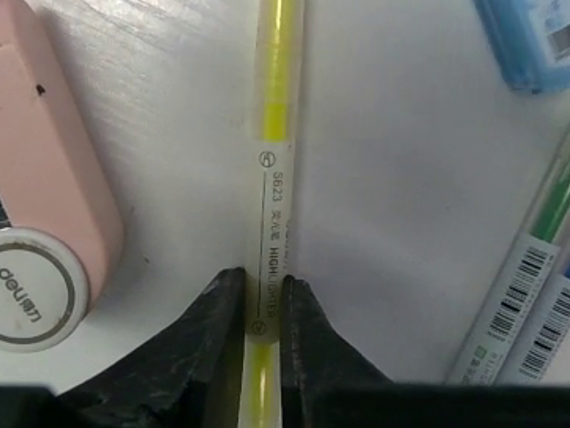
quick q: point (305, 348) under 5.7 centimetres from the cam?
Nope.
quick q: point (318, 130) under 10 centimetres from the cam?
Nope.
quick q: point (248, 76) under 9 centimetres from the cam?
Nope.
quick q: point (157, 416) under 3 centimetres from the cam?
Nope.
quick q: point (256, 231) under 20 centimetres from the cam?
Yep.
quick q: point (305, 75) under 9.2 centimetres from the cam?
Nope.
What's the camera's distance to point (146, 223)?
Roughly 14.4 centimetres.
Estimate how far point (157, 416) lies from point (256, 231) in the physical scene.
Roughly 8.3 centimetres.
